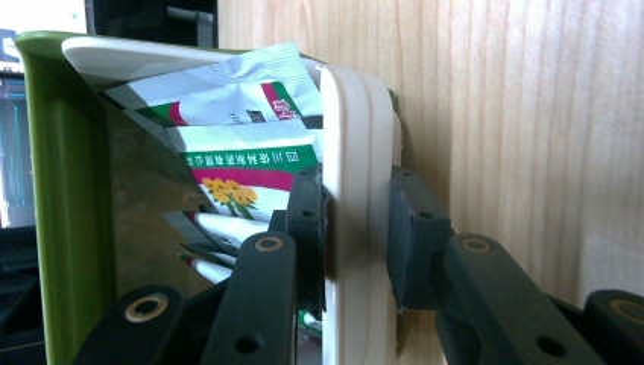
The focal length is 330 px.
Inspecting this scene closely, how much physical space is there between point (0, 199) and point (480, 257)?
1634 mm

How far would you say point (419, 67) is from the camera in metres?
0.138

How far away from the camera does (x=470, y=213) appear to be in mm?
121

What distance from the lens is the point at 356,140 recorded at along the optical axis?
8.4cm

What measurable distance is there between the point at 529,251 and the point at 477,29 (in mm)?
77

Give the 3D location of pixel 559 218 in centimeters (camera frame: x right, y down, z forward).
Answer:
(6.9, 1.0, 9.5)

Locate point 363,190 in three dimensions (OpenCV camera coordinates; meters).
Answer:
(0.011, 0.002, 0.087)

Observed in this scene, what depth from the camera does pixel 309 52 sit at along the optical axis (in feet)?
0.729

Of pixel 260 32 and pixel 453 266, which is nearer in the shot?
pixel 453 266

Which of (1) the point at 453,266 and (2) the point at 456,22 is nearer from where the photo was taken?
(1) the point at 453,266

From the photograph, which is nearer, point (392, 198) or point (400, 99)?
point (392, 198)

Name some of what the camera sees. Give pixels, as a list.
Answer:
- sachets (243, 152)
- green shell (64, 189)

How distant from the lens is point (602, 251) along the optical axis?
0.087 meters

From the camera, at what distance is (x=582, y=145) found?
3.51 inches

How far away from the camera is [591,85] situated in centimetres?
8.7

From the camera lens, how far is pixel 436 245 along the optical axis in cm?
7.3

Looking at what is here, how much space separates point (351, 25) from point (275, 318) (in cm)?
16.7
